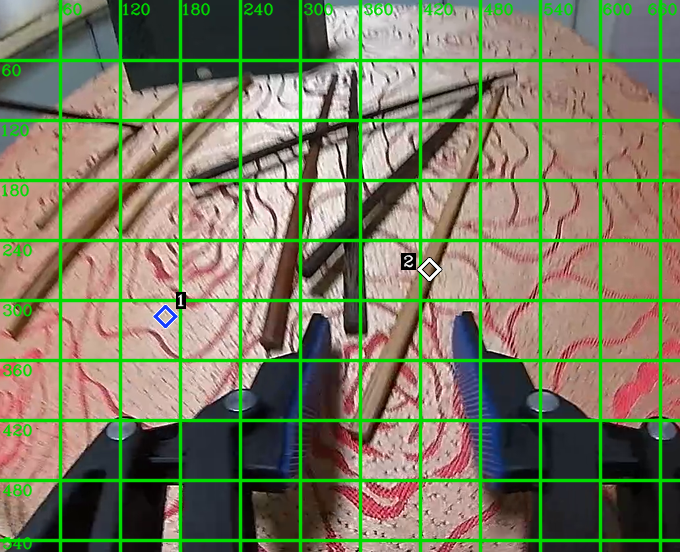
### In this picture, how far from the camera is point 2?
15.4 centimetres

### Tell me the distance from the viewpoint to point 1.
15.2 centimetres

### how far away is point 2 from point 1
10.6 centimetres

